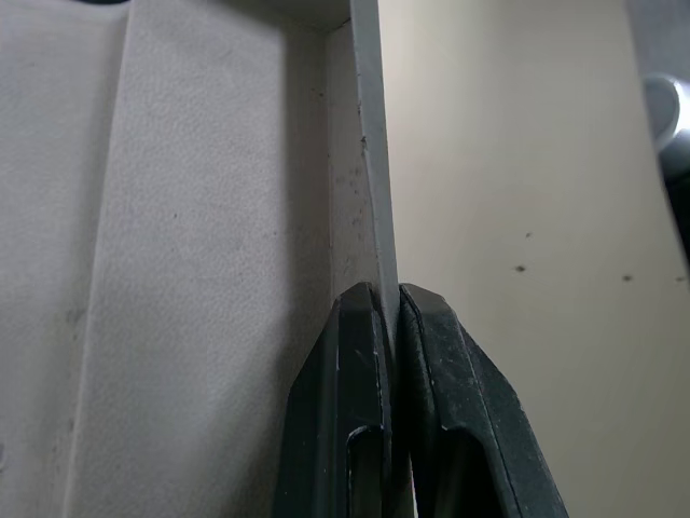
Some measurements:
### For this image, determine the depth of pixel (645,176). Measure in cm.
About 15.7 cm.

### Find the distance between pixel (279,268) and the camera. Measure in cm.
About 10.4 cm.

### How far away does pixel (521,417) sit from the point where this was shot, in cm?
About 6.2 cm.

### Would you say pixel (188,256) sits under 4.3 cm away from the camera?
No.

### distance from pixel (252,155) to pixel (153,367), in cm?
About 6.0 cm.

